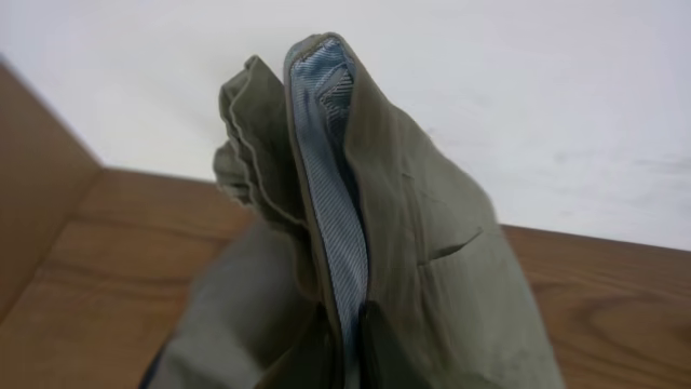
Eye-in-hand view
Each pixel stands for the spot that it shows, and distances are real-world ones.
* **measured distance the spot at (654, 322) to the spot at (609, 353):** 7.1 cm
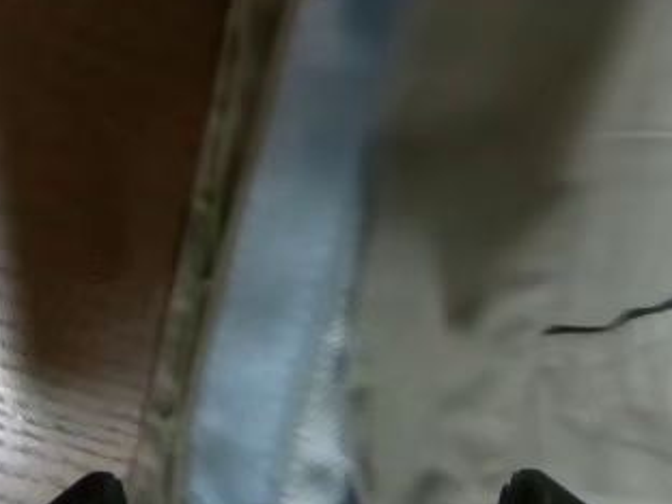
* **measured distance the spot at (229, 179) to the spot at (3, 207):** 3.7 cm
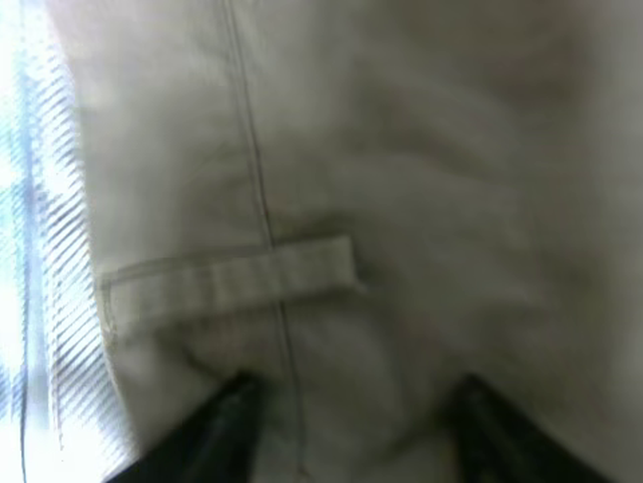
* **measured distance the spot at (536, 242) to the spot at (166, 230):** 8.1 cm
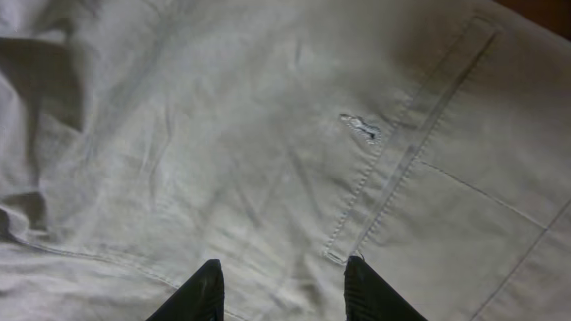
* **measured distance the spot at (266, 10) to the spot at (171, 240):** 15.7 cm
